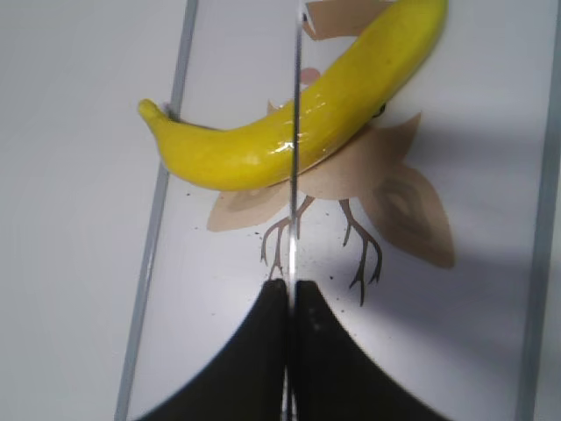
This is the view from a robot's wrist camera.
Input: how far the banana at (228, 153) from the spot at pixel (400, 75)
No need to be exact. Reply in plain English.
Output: 4 in
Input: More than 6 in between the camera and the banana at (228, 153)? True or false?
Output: true
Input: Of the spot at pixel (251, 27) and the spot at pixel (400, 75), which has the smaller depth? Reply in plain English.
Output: Pretty sure it's the spot at pixel (400, 75).
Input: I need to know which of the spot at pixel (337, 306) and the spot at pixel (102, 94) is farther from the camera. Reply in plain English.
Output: The spot at pixel (102, 94), I'd say.
